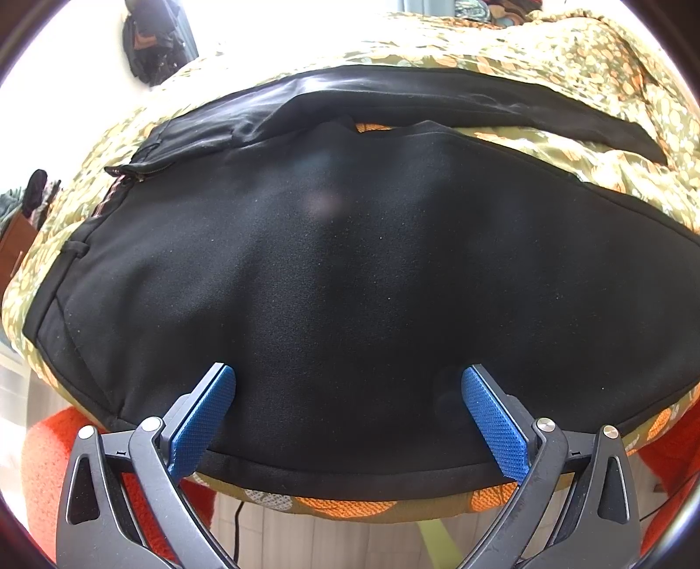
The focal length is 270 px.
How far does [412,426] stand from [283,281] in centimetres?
7.7

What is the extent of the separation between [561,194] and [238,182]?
21.7cm

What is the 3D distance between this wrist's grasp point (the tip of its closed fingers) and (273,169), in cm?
12.1

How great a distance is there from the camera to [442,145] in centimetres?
15.7

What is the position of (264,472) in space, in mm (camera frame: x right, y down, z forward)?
(-32, 70, 83)

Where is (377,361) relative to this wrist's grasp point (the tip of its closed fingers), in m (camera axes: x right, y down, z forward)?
(0.011, -0.008, -0.035)

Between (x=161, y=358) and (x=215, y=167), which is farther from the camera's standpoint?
(x=215, y=167)

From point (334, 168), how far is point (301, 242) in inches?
2.28

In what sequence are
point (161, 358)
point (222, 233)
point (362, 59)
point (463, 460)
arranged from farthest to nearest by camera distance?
point (362, 59) > point (222, 233) > point (161, 358) > point (463, 460)

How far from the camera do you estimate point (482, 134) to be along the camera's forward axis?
0.177 metres

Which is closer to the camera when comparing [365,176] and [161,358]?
[161,358]

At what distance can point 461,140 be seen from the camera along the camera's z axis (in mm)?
153

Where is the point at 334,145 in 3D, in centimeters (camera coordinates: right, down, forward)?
(-0.8, -9.5, 16.1)

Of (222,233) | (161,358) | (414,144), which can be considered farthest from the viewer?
(414,144)

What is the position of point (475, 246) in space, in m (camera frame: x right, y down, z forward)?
(0.061, -0.020, 0.117)

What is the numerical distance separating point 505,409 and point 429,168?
135 mm

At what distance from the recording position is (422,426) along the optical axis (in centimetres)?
8.6

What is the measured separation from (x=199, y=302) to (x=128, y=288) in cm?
6.3

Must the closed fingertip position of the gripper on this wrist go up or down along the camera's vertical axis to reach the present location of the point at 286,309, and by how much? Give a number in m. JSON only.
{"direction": "up", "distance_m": 0.027}

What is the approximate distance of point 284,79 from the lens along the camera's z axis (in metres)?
0.291

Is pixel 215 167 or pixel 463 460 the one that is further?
pixel 215 167

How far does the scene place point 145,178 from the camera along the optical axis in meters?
0.188

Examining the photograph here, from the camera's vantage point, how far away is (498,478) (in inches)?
2.99

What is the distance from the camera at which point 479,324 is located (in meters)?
0.100

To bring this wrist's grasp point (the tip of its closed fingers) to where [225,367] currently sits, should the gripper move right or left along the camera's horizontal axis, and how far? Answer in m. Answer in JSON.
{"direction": "left", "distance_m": 0.046}

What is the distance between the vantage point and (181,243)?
133 mm

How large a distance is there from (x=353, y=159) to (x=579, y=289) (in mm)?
149
